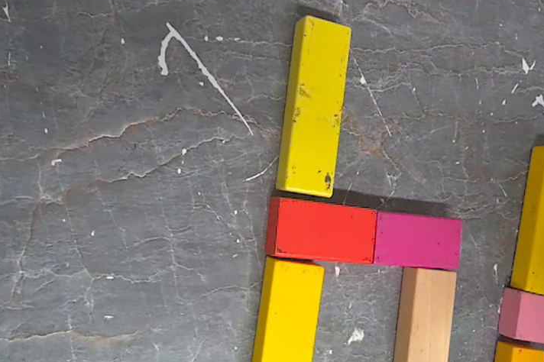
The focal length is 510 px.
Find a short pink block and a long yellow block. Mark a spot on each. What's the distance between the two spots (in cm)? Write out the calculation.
Short pink block: at (542, 320), depth ≈ 33.0 cm
Long yellow block: at (292, 279), depth ≈ 27.2 cm
Offset in the image plane ≈ 16.9 cm
Depth offset = 33.0 - 27.2 = 5.8 cm
Straight-line distance = sqrt(offset in the image plane^2 + depth offset^2) = sqrt(16.9^2 + 5.8^2) = 17.9 cm
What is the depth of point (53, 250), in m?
0.245
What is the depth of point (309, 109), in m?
0.274
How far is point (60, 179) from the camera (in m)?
0.246
